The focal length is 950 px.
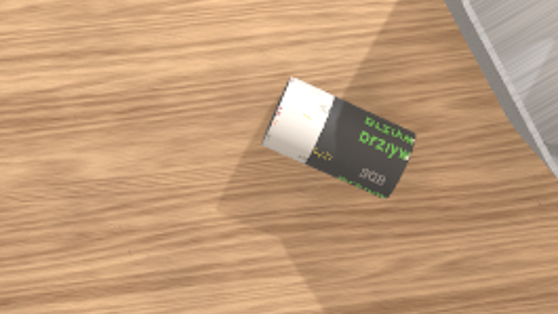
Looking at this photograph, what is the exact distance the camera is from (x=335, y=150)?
1.341 feet

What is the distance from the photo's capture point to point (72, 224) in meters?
0.458

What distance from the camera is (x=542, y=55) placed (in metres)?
0.424

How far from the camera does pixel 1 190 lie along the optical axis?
45.5 cm

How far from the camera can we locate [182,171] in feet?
1.472

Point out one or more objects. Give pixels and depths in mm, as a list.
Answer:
- battery (340, 138): 408 mm

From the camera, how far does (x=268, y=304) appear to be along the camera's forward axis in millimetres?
463
